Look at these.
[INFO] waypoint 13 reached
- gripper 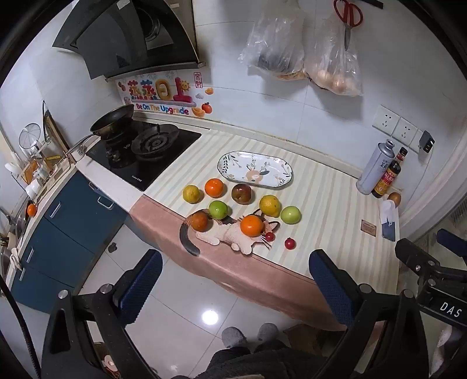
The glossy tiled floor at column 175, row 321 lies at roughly 98 cm from the camera.
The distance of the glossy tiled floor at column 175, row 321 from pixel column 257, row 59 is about 146 cm.
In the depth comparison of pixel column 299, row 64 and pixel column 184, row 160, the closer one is pixel column 299, row 64.
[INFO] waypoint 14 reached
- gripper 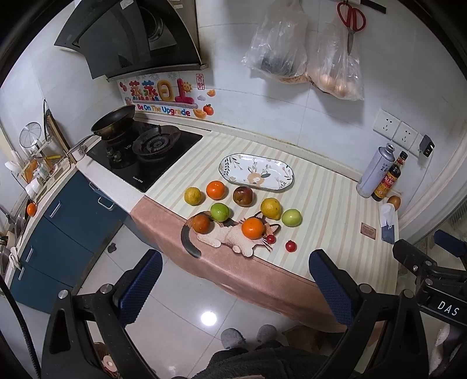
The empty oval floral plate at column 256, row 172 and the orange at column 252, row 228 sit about 26 cm from each other.
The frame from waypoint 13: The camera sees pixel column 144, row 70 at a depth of 62 cm.
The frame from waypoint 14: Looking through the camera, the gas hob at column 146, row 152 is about 76 cm away.
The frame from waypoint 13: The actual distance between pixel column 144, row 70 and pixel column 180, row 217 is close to 73 cm.
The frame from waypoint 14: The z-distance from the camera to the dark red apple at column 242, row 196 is 56 cm.
